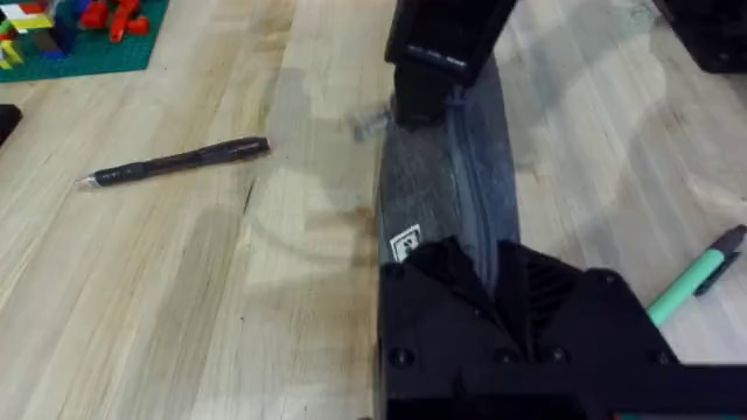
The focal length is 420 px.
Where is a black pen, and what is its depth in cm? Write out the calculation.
Pixel: (176, 161)
Edge pixels: (76, 182), (268, 143)
Size in pixels = sqrt((268 - 76)^2 + (182 - 143)^2) = 196 px
Real size: about 14.9 cm
Depth = focal length * real size / size in pixels = 420 * 14.9 / 196 = 31.9 cm
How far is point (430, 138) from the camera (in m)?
0.218
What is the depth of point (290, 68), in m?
0.399
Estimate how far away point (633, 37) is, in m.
0.411
